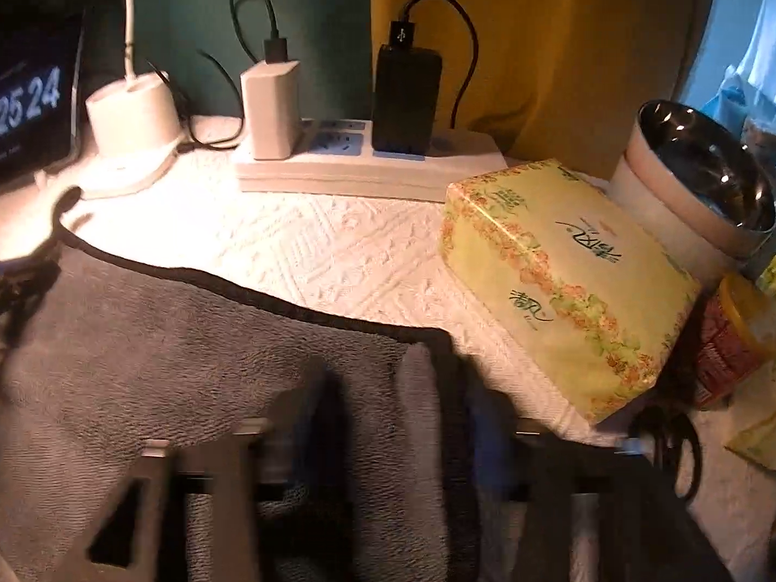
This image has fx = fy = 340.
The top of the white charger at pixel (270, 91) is 8 centimeters above the table.
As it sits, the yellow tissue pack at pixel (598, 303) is 5 centimeters tall.
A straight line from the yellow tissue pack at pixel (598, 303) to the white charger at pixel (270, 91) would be 19 centimeters long.
